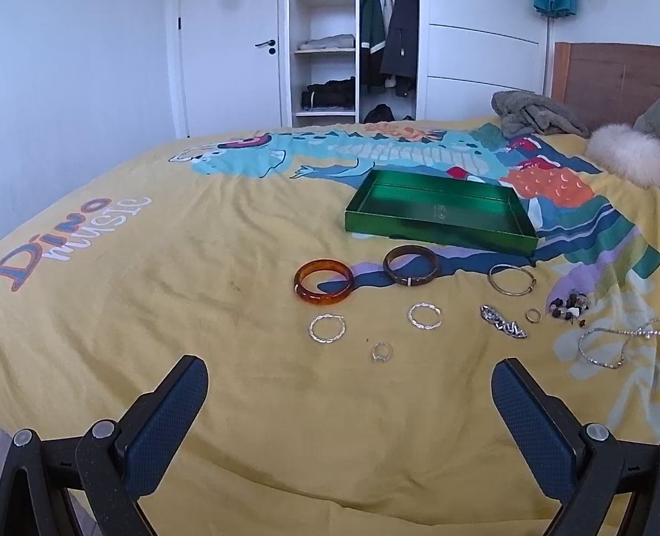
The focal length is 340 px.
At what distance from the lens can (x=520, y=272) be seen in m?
0.42

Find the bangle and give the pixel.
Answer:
[324, 282]

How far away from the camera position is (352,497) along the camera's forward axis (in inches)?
8.37

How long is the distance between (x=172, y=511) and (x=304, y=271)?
32.3 cm

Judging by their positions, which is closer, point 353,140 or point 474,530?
point 474,530

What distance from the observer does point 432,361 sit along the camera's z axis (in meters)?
0.31

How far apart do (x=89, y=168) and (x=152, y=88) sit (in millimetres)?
874

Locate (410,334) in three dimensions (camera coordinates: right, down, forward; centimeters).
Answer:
(8.5, 7.1, 34.4)

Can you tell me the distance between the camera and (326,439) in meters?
0.25

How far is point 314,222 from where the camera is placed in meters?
0.55

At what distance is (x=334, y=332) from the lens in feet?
1.17

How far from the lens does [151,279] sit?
0.42 m

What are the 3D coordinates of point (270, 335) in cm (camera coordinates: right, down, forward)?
(-6.4, 7.3, 35.0)

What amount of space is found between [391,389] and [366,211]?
0.35 metres

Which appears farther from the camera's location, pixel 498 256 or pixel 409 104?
pixel 409 104

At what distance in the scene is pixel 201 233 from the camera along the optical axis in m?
0.53

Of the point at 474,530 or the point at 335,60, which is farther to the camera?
the point at 335,60

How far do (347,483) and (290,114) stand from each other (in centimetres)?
183.8
